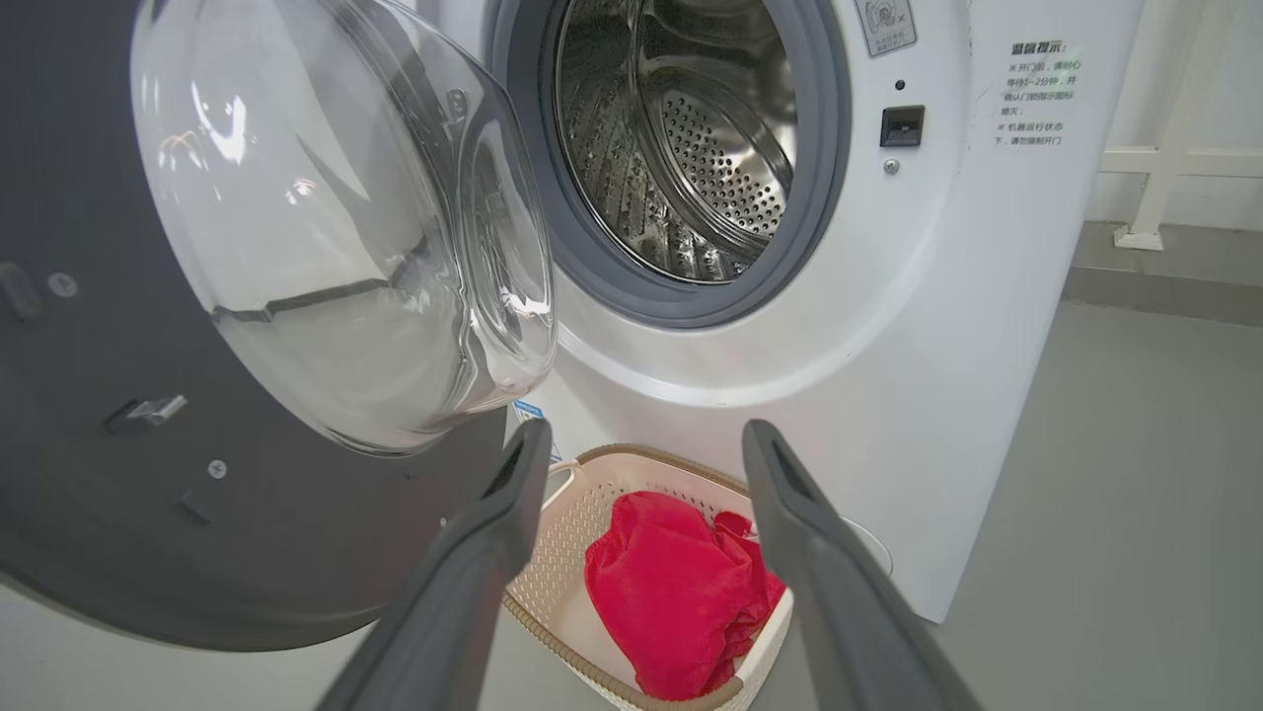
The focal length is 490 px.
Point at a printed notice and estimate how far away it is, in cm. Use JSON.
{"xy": [1041, 82], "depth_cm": 21.9}
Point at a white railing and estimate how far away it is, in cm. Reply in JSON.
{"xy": [1168, 161], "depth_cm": 79.6}
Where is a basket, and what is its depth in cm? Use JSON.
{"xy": [616, 470], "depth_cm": 59.1}
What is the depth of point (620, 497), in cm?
56.3
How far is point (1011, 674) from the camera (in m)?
0.431
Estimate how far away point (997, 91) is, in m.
0.230
